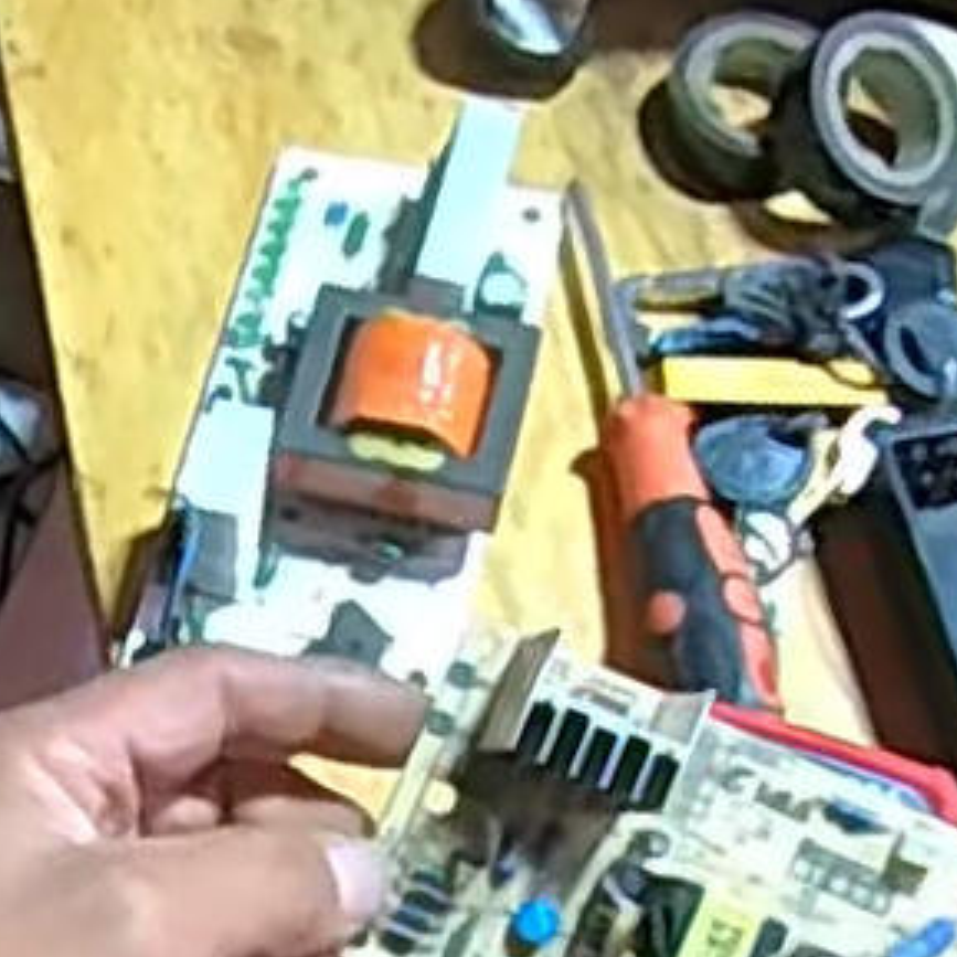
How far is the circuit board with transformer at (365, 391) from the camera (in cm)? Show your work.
Edge pixels: (471, 99), (293, 656)
Actual span: about 14.3 cm
Span in the image = sqrt((471 - 293)^2 + (656 - 99)^2) = 585 px
Focal length: about 2110 px
Distance = focal length * actual span / span in the image = 2110 * 14.3 / 585 = 51.6 cm
